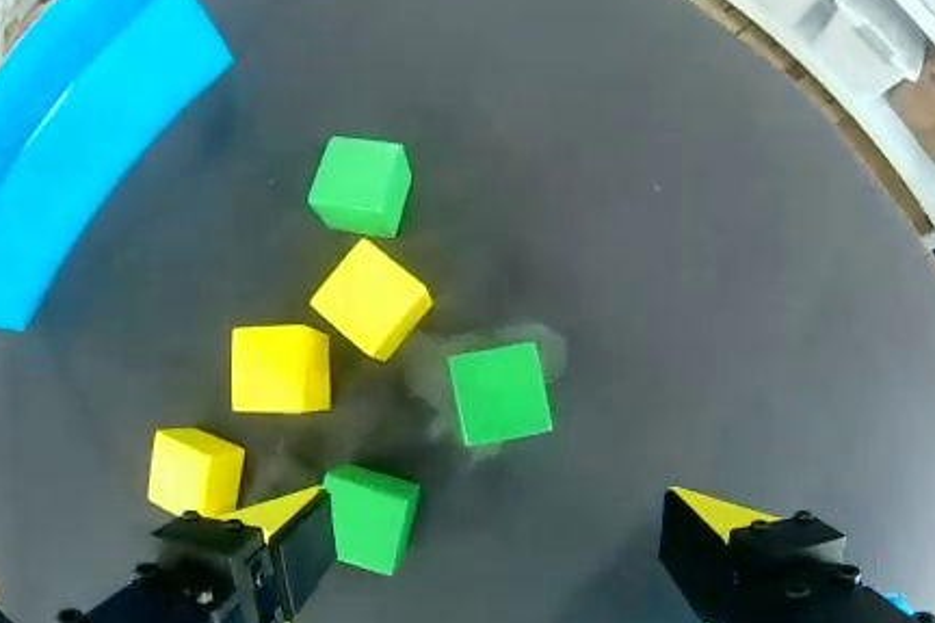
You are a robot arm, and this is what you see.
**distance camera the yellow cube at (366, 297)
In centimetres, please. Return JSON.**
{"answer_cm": 14.5}

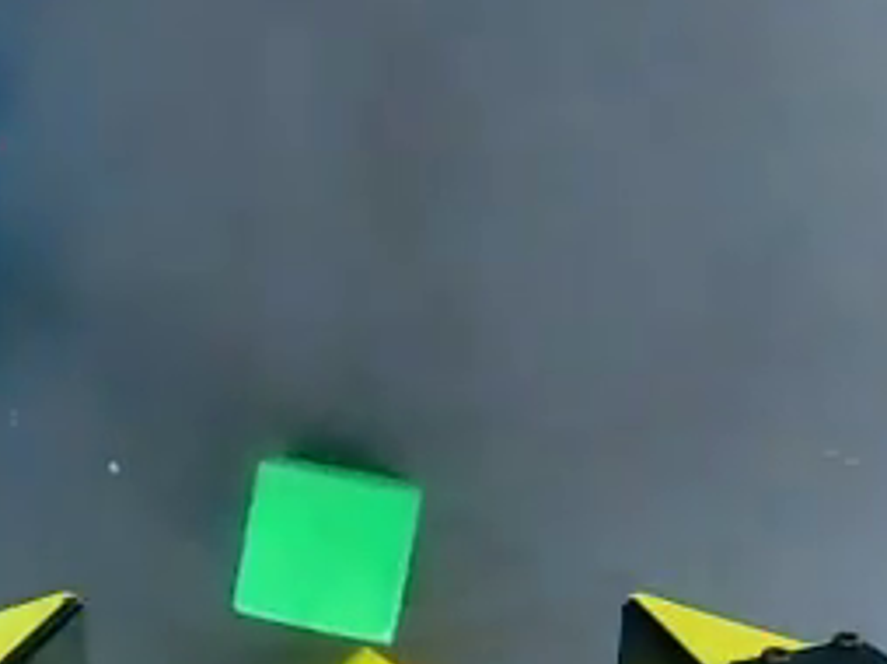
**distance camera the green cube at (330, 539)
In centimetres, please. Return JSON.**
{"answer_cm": 12.9}

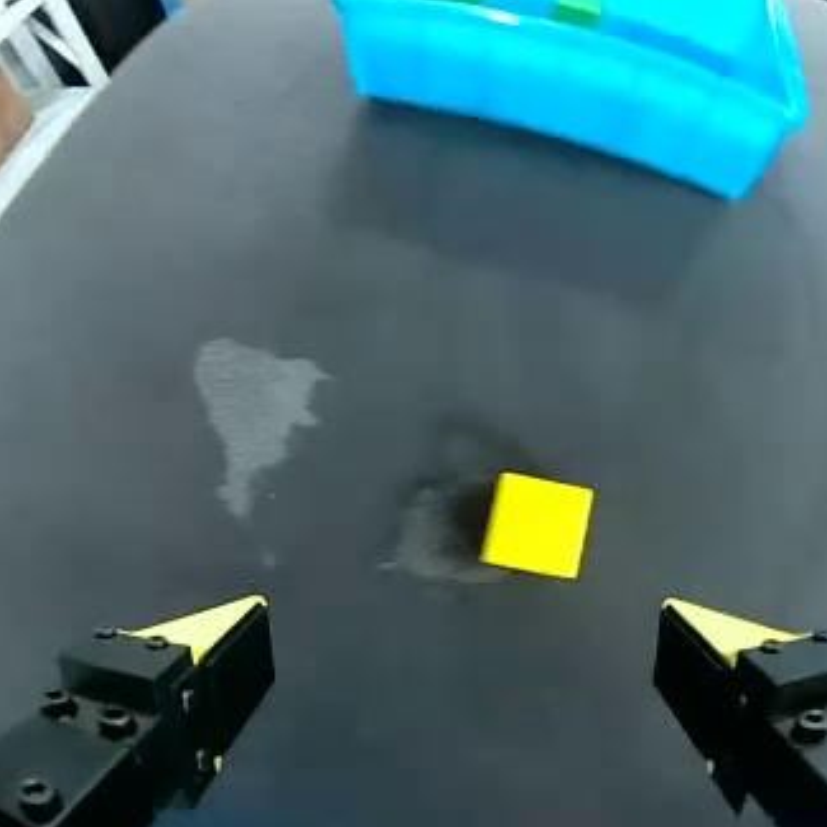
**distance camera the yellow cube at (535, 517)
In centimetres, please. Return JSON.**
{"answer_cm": 16.9}

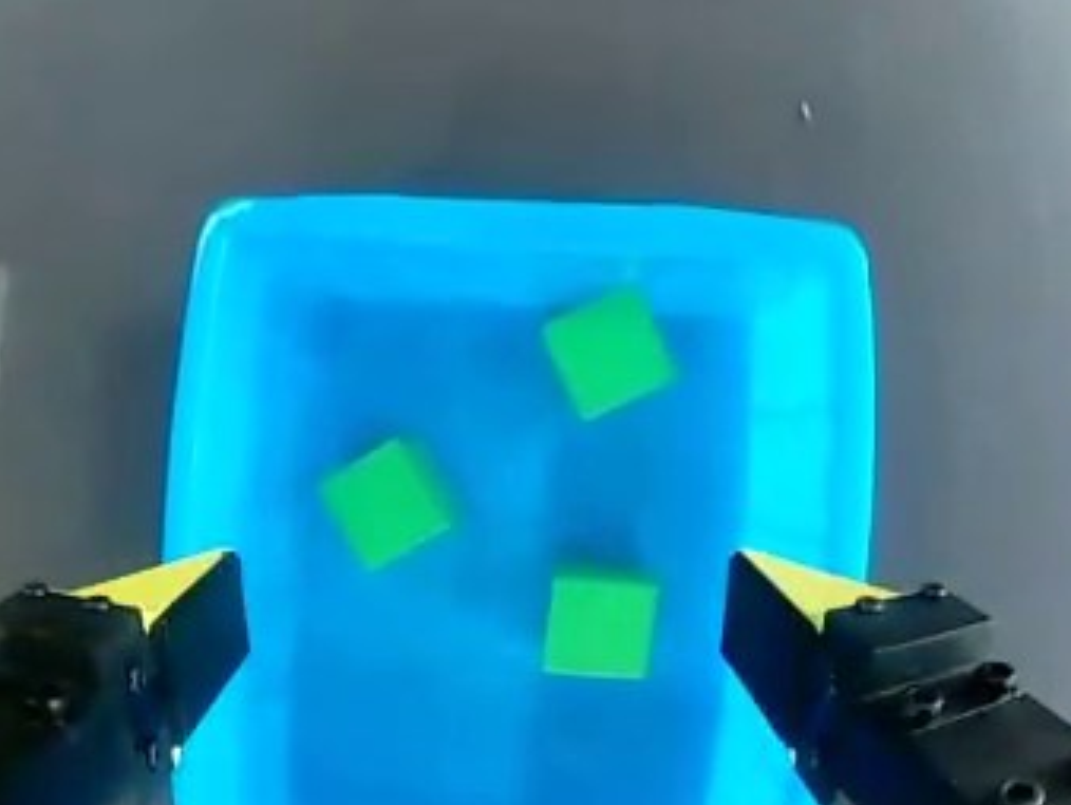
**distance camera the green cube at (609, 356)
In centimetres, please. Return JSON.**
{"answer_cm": 18.2}

